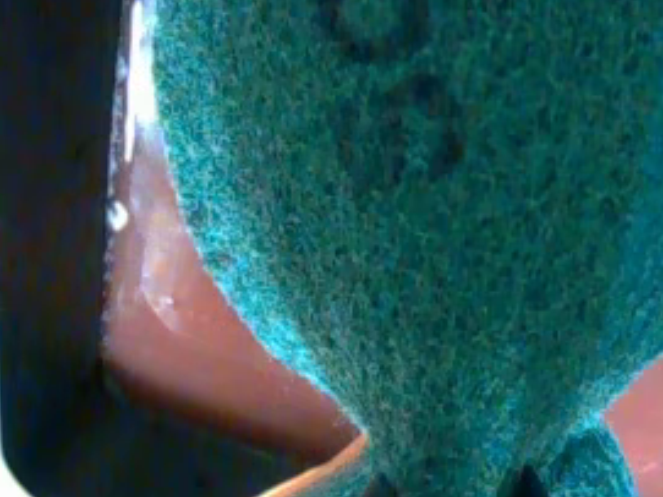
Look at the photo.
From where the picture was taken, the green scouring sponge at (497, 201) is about 7.1 centimeters away.
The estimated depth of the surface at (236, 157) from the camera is 8.3 centimeters.
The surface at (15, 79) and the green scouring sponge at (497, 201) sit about 12.2 centimeters from each other.
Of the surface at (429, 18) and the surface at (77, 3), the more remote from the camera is the surface at (77, 3).
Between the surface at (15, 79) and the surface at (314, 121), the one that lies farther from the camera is the surface at (15, 79).
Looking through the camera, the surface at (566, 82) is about 6.6 centimeters away.
